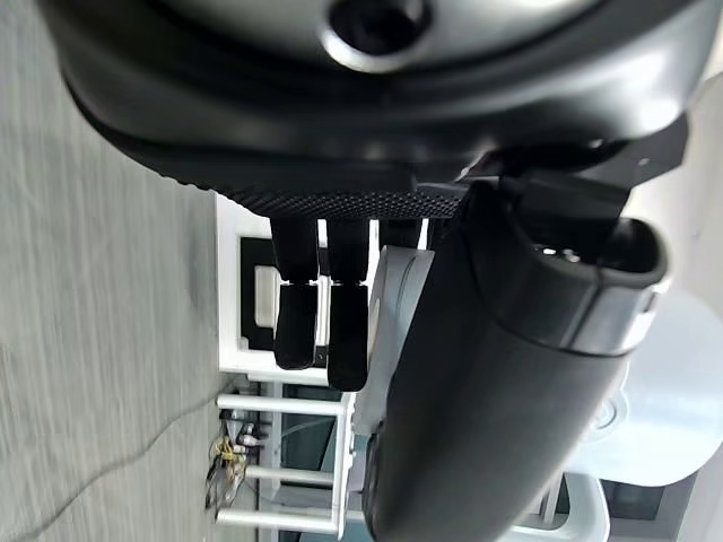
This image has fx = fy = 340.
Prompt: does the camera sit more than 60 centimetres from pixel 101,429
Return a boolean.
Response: true

